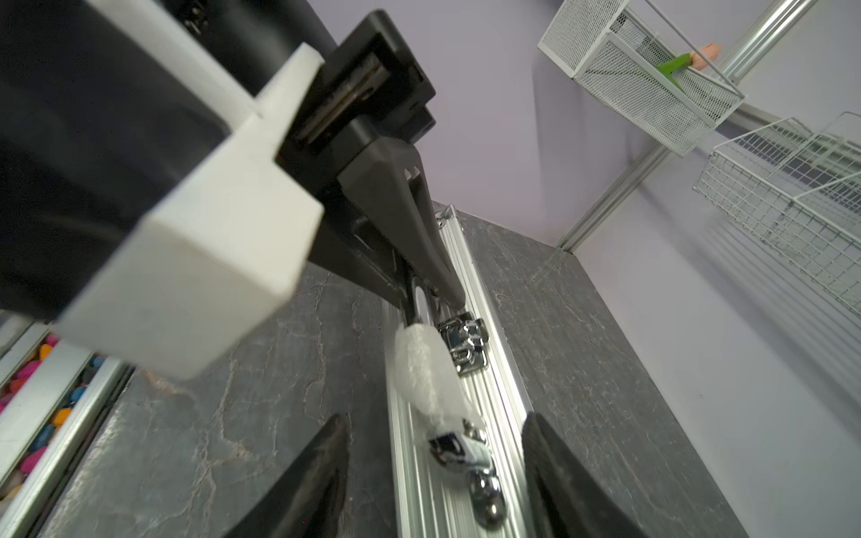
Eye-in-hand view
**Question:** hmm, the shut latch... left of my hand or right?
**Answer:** right

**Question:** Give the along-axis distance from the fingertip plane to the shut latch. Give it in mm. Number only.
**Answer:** 43

